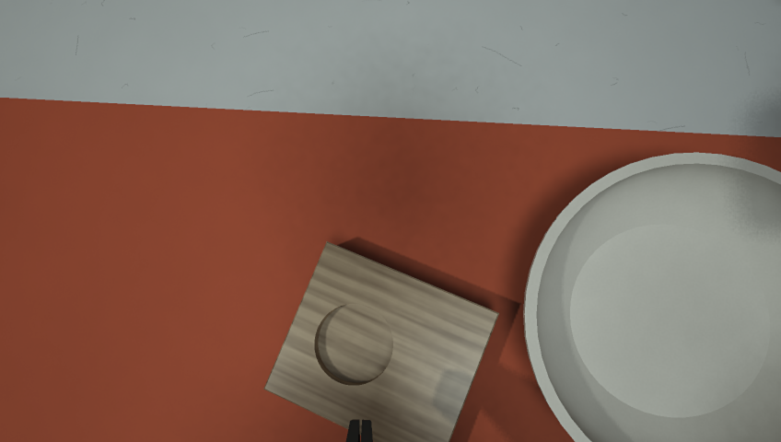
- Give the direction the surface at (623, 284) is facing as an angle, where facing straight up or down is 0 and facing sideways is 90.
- Roughly 0 degrees.
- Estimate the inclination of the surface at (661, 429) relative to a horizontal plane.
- Roughly 33 degrees.
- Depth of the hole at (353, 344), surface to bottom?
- Roughly 0.6cm.
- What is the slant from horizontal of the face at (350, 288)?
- Roughly 0 degrees.
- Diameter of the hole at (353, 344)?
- Roughly 2.9cm.
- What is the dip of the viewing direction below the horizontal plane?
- Roughly 80 degrees.
